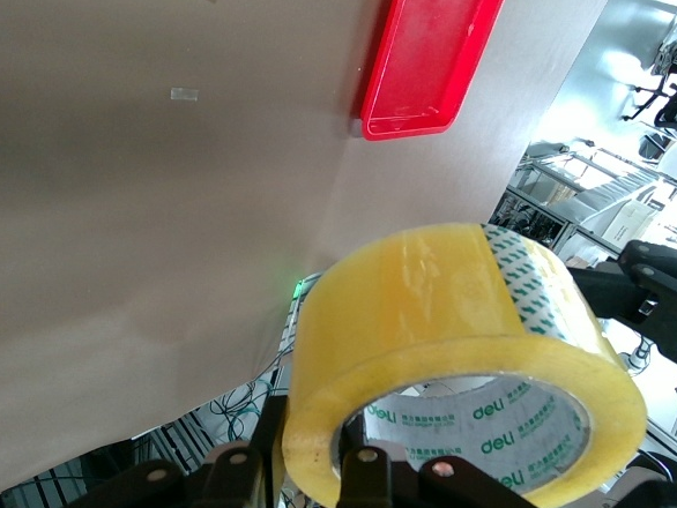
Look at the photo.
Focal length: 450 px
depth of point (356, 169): 79.4 cm
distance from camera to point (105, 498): 10.1 cm
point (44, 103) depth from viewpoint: 41.1 cm
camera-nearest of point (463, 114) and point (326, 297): point (326, 297)
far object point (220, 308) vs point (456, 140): point (456, 140)
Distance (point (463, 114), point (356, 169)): 30.7 cm
